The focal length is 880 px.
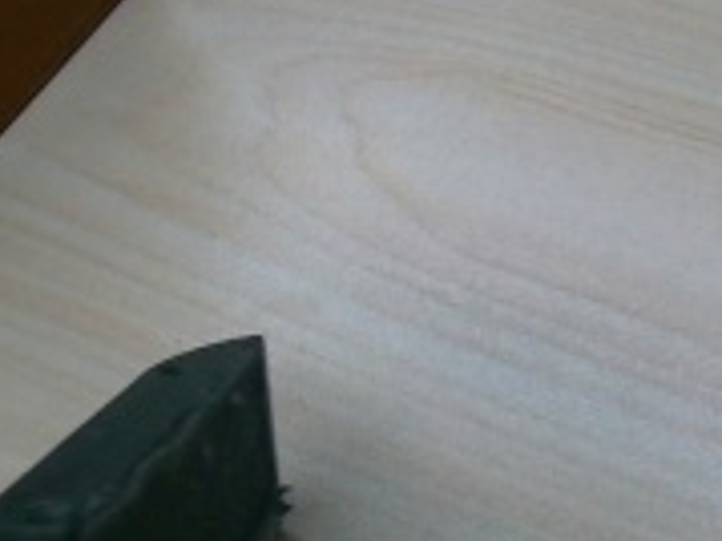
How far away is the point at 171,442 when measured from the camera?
0.073 metres

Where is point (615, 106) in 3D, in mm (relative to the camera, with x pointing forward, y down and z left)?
(129, -25, -38)

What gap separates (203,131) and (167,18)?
0.087 feet

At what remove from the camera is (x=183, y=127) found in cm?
14.1

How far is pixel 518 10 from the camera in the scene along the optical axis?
0.470ft

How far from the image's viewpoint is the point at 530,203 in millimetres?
122

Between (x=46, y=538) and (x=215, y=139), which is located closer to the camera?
(x=46, y=538)

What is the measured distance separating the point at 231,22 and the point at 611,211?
71 millimetres

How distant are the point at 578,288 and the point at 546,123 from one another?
0.029 m

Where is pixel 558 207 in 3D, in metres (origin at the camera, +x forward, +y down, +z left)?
(0.121, -0.009, -0.028)

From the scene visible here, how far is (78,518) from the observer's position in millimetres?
62

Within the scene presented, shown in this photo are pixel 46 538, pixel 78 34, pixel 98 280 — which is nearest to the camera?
pixel 46 538

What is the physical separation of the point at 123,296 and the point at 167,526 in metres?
0.059

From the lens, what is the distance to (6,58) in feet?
0.470

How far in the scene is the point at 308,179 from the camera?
13.1cm

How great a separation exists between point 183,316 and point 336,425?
0.089 ft

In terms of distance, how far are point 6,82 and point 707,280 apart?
0.106 m

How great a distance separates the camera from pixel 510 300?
0.114 m

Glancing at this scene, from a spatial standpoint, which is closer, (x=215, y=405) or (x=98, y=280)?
(x=215, y=405)

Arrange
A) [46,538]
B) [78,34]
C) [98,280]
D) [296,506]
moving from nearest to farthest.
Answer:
[46,538] → [296,506] → [98,280] → [78,34]

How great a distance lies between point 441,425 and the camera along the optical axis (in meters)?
0.107

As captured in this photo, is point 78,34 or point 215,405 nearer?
point 215,405

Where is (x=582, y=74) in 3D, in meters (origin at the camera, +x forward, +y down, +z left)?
(0.133, -0.030, -0.034)
